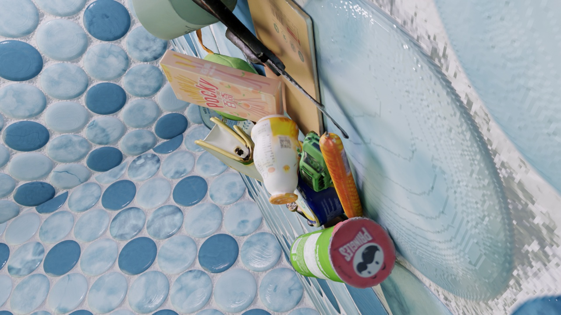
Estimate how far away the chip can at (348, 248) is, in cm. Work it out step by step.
Edges: (289, 255), (396, 255)
True size across the line of sight: about 13.9 cm
Apparent size = 396 - 289 = 107 px
Focal length: about 400 px
Distance from the camera = focal length * true size / apparent size = 400 * 13.9 / 107 = 52.0 cm
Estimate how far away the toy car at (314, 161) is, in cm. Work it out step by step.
Edges: (308, 133), (323, 190)
True size across the line of sight: about 6.8 cm
Apparent size = sqrt((323 - 308)^2 + (190 - 133)^2) = 59 px
Distance from the camera = focal length * true size / apparent size = 400 * 6.8 / 59 = 46.1 cm
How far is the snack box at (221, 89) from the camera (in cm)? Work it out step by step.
Edges: (160, 67), (283, 101)
True size across the line of sight: about 16.7 cm
Apparent size = sqrt((283 - 160)^2 + (101 - 67)^2) = 128 px
Distance from the camera = focal length * true size / apparent size = 400 * 16.7 / 128 = 52.2 cm
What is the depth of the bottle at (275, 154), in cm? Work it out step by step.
Edges: (273, 115), (282, 204)
True size across the line of sight: about 11.3 cm
Apparent size = sqrt((282 - 273)^2 + (204 - 115)^2) = 89 px
Distance from the camera = focal length * true size / apparent size = 400 * 11.3 / 89 = 50.8 cm
